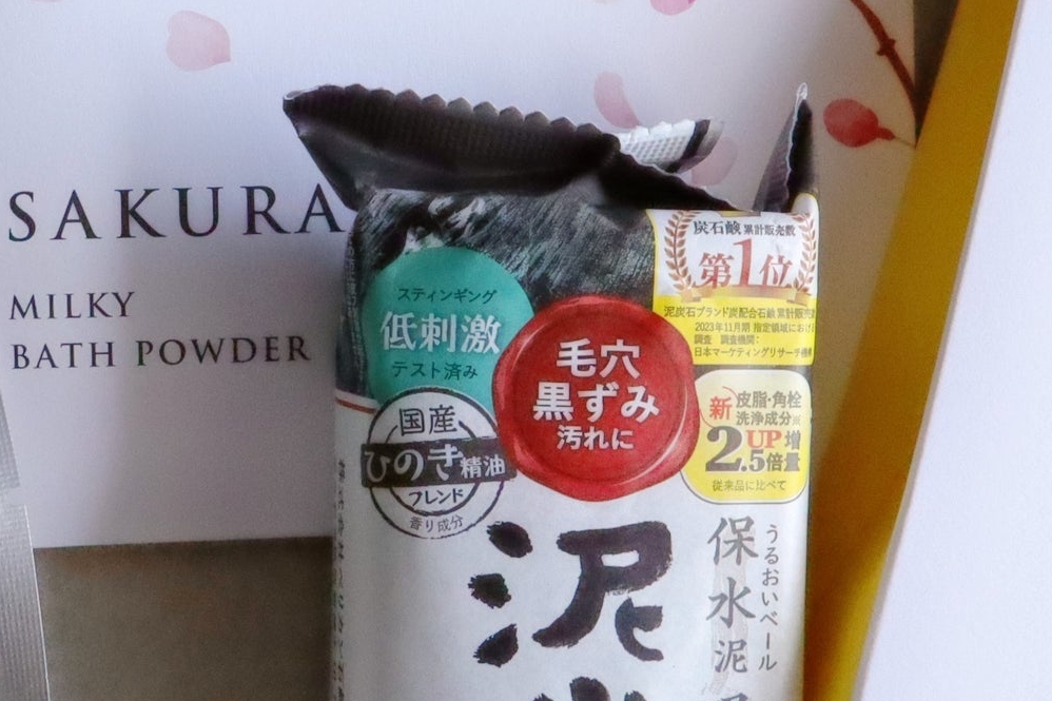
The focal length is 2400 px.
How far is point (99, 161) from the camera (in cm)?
31.2
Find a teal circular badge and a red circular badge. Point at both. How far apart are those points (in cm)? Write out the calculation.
Teal circular badge: at (441, 323), depth: about 28.3 cm
Red circular badge: at (597, 398), depth: about 28.2 cm
Offset across the image: about 2.0 cm
Depth offset = 28.3 - 28.2 = 0.1 cm
Total distance = sqrt(offset across the image^2 + depth offset^2) = sqrt(2.0^2 + 0.1^2) = 2.0 cm
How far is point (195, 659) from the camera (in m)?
0.316
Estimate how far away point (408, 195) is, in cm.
28.7
